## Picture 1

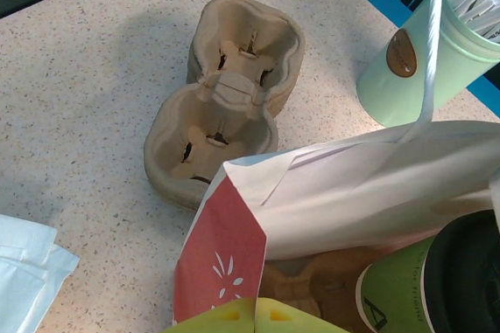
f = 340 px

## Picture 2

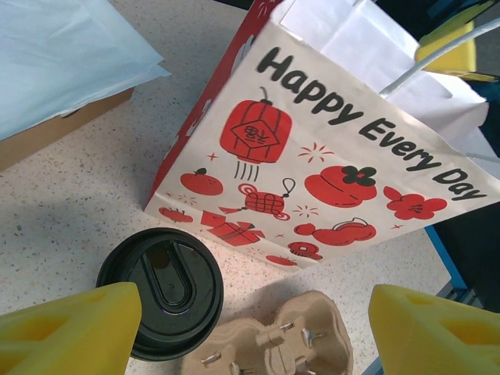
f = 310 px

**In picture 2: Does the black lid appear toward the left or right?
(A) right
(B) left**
(B)

